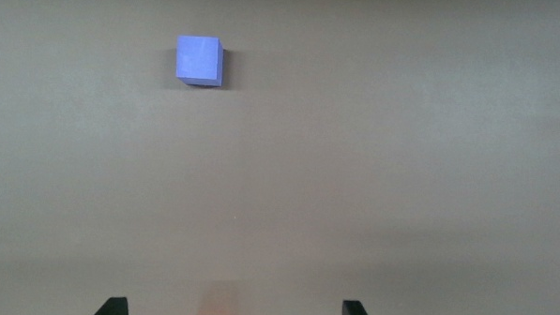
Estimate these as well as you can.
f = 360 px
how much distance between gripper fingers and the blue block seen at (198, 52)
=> 44.3 cm.
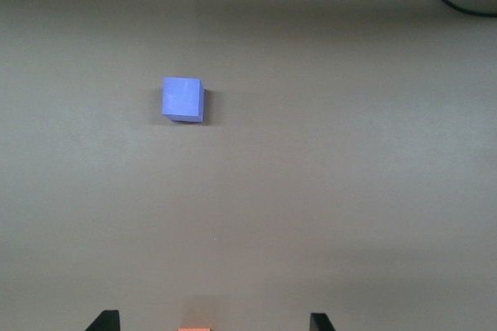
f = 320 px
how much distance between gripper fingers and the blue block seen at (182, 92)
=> 44.3 cm.
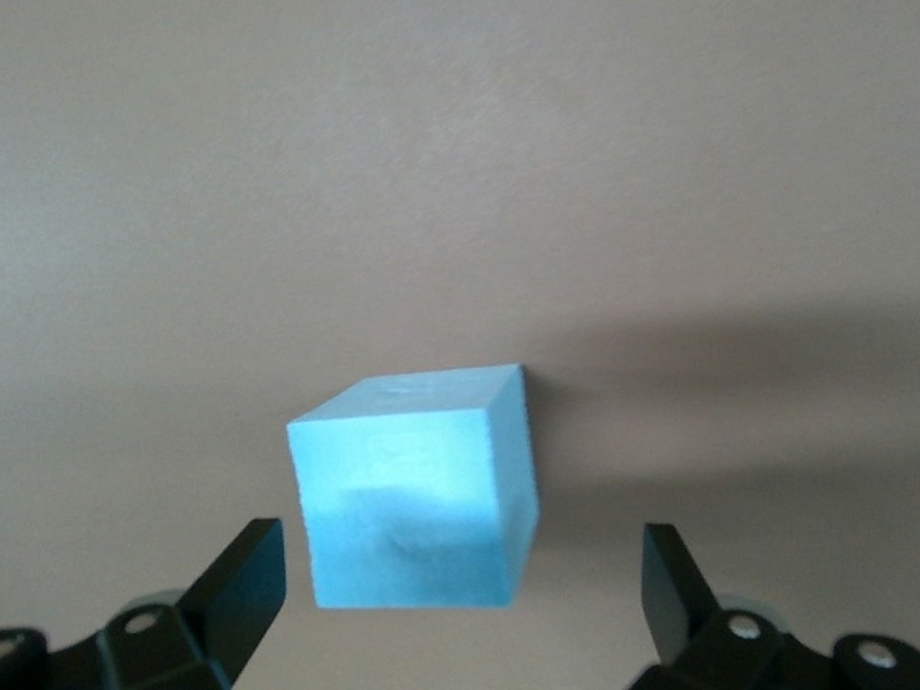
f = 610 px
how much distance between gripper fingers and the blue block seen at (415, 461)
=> 2.5 cm.
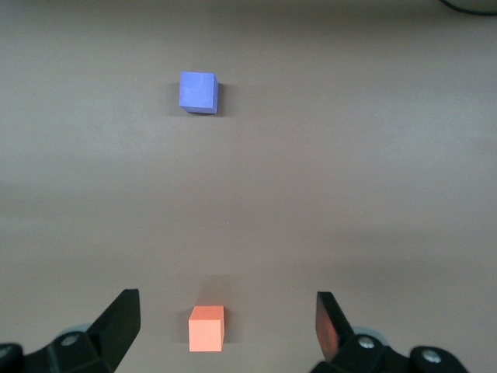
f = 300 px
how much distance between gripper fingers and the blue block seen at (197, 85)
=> 44.3 cm.
